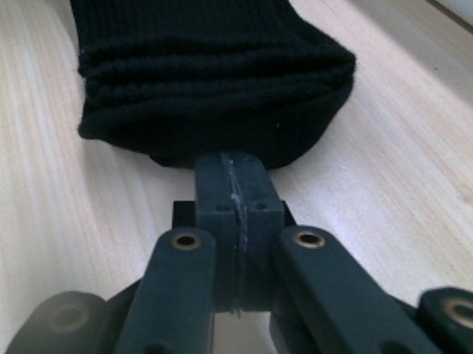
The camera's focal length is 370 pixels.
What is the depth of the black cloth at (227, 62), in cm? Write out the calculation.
Real size ~ 8.0 cm
Opposite edges: (80, 62), (354, 62)
Size in pixels = 354 - 80 = 274 px
Depth = focal length * real size / size in pixels = 370 * 8.0 / 274 = 10.8 cm
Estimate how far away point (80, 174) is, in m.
0.12
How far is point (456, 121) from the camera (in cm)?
12.5
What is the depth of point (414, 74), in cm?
13.8
